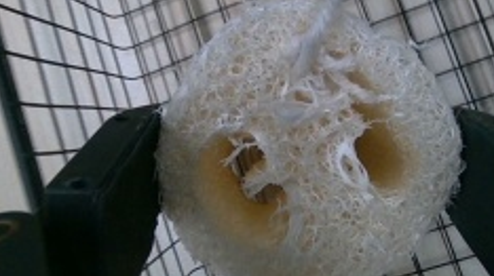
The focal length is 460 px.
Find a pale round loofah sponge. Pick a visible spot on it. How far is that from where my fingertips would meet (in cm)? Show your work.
Where the fingertips would meet: at (295, 127), depth ≈ 11.2 cm
Pale round loofah sponge: at (311, 165), depth ≈ 7.6 cm
Forward = object depth - fingertip depth = 7.6 - 11.2 = -3.6 cm
Right of the fingertips ≈ 0.0 cm
Down from the fingertips ≈ 0.4 cm
Distance = √(forward² + right² + down²) = √((-3.6)² + 0.0² + 0.4²) = 3.6 cm
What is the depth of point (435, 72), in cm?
17.1
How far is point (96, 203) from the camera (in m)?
0.064
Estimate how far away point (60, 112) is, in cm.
19.3
